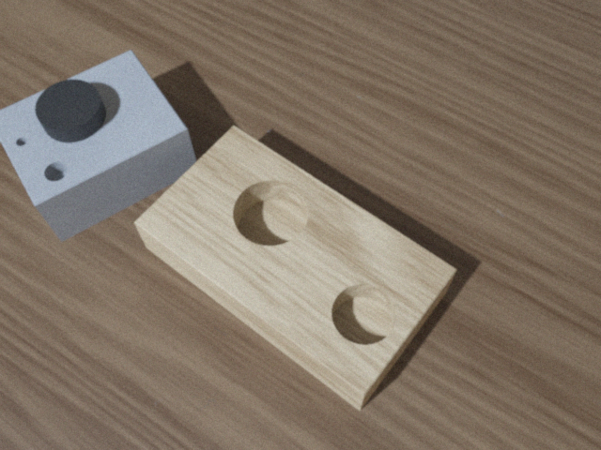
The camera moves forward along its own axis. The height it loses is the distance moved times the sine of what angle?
About 61 deg.
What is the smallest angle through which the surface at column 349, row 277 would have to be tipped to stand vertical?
About 90 deg.
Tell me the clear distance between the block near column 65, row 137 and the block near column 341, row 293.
About 0.010 m.
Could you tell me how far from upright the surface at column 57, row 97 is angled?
About 90 deg.
